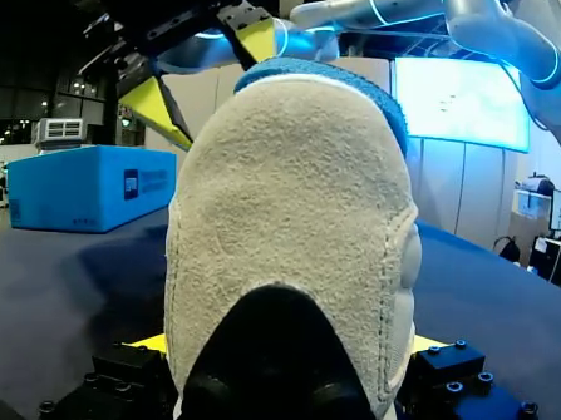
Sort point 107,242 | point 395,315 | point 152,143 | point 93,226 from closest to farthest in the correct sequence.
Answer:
1. point 395,315
2. point 107,242
3. point 93,226
4. point 152,143

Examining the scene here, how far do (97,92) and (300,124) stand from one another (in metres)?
6.776

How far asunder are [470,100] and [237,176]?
6.768ft

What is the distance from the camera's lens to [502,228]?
207.8cm

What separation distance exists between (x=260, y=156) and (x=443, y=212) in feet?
8.351

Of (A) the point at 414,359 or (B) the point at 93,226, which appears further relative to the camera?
(B) the point at 93,226

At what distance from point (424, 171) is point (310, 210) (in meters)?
2.405

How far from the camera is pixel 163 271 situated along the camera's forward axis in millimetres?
246

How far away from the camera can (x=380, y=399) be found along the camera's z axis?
53mm

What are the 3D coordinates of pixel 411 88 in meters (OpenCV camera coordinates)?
(0.969, -0.942, 1.684)

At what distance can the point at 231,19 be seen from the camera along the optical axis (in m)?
0.136

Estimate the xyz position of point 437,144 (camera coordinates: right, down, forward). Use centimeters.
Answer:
(138.9, -61.0, 202.9)

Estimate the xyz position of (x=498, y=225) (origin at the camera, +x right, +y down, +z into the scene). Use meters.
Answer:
(2.184, 0.102, 1.998)

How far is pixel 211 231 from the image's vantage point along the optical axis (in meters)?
0.063

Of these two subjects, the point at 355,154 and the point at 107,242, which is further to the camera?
the point at 107,242

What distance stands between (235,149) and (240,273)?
30mm

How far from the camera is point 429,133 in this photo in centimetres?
164.6

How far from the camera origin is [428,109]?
1.629m

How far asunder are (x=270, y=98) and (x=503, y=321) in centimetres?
23.7

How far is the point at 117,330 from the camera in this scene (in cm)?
13.9

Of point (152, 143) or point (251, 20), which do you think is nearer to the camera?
point (251, 20)

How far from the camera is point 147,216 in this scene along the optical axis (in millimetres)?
514

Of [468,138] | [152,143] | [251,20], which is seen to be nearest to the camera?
[251,20]
